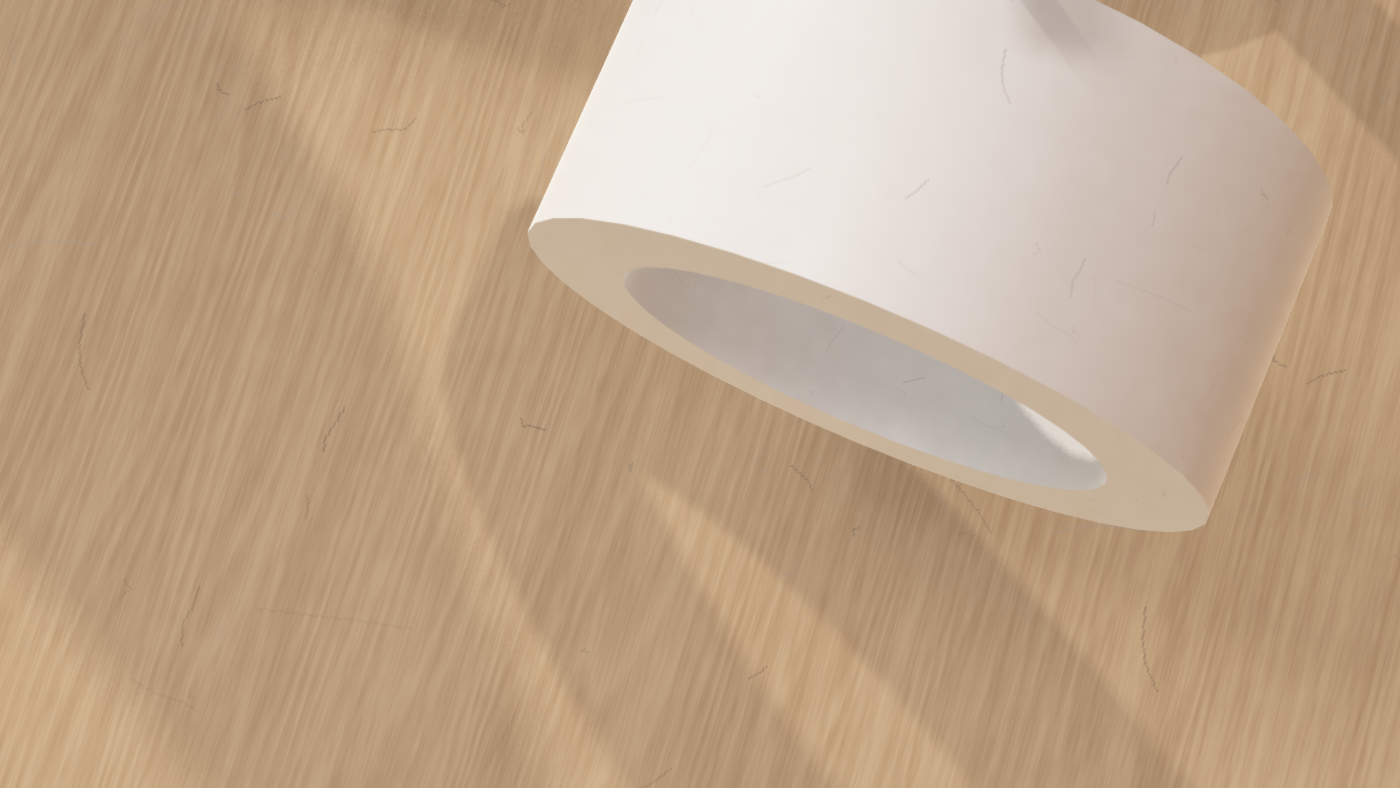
further back: the spot at (509, 623) or the spot at (1042, 30):
the spot at (509, 623)
depth at the spot at (1131, 407):
0.322 metres
farther from viewpoint the spot at (273, 738) vs the spot at (946, 176):
the spot at (273, 738)
